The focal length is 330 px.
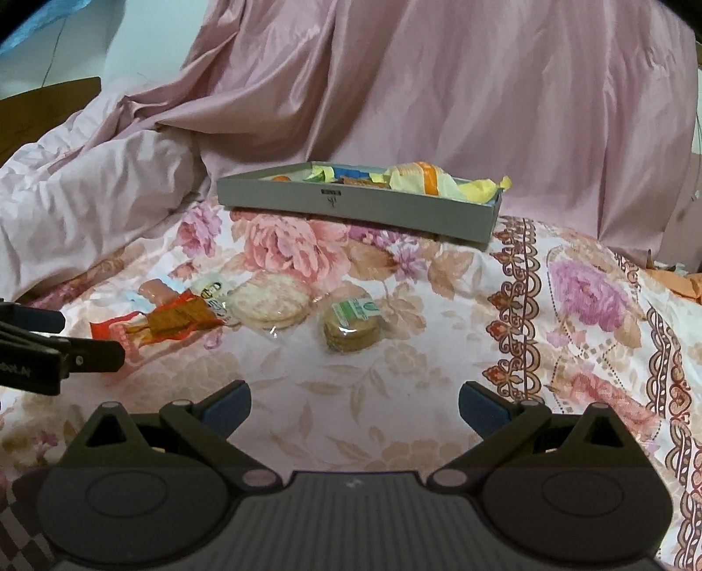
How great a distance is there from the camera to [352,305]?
0.281m

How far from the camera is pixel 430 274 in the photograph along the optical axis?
1.038 feet

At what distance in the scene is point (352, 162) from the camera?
0.611 meters

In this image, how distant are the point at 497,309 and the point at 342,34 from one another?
51.3 centimetres

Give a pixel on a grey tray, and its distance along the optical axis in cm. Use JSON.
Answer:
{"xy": [351, 204], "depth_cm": 32.1}

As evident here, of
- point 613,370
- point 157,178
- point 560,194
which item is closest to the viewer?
point 613,370

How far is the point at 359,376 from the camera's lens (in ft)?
0.813

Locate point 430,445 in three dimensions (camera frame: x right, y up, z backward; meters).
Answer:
(0.048, -0.090, -0.191)

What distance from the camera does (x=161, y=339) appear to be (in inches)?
10.46

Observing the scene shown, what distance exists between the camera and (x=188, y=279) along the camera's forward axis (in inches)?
14.64

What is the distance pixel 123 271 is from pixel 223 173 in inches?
9.55

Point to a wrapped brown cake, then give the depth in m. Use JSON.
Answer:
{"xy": [351, 325], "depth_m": 0.265}

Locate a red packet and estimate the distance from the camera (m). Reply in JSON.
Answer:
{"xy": [162, 325], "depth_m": 0.270}

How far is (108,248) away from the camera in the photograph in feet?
1.186

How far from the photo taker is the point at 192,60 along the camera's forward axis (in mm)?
447

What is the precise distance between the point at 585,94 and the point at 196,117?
0.689 m

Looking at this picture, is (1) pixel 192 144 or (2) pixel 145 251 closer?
(2) pixel 145 251

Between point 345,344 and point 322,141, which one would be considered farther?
point 322,141

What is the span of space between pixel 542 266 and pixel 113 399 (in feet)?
1.313

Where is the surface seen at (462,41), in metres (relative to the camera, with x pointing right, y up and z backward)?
(0.191, 0.471, -0.414)
